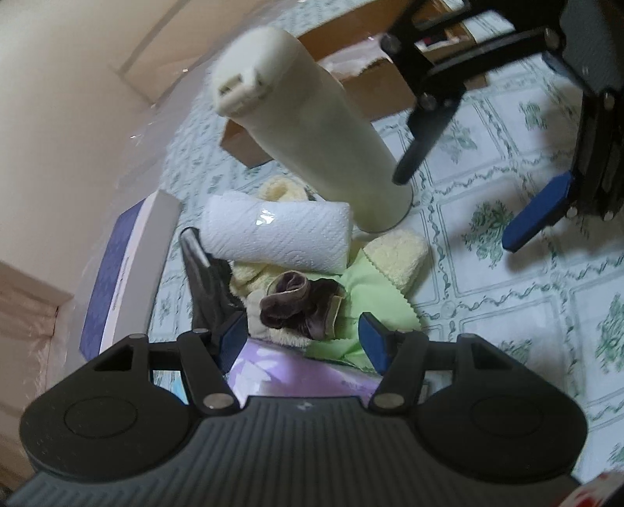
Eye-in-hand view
To fit around the white towel at 304,236, the fingers should spread 1.9 inches.
The white towel at 304,236 lies at roughly 8.2 inches from the camera.
